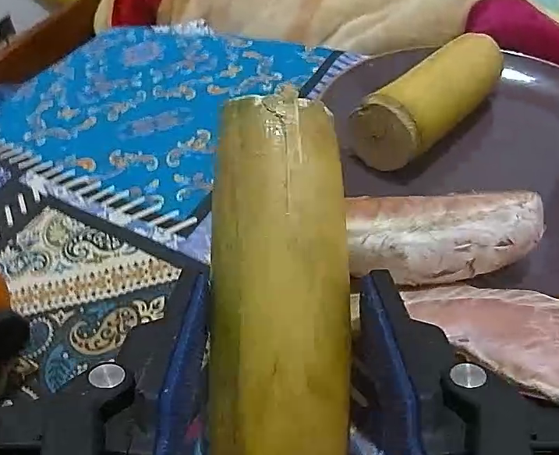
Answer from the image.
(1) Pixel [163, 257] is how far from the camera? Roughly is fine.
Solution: 0.20 m
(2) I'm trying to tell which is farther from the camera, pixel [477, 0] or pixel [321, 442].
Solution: Pixel [477, 0]
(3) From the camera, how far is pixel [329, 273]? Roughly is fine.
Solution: 0.11 m
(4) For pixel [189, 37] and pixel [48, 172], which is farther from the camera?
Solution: Pixel [189, 37]
